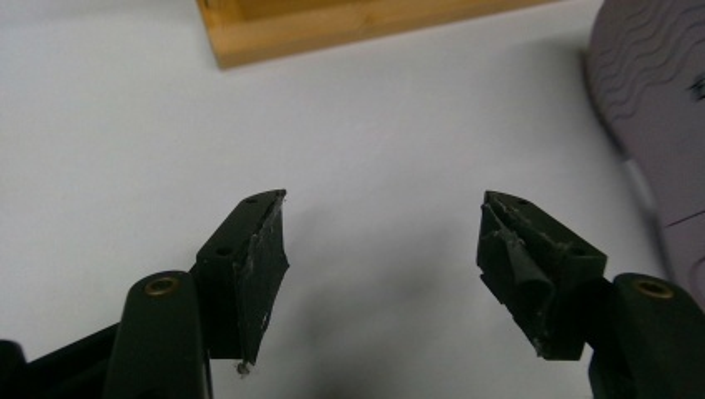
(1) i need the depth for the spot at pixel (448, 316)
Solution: 0.121 m
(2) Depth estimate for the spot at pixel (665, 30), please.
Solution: 0.133 m
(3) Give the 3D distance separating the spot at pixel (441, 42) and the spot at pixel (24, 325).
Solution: 0.216 m
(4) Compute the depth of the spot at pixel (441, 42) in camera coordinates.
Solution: 0.200 m
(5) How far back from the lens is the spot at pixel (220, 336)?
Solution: 0.070 m
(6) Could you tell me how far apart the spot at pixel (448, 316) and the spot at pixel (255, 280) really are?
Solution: 0.073 m
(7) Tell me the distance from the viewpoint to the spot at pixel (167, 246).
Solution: 0.128 m
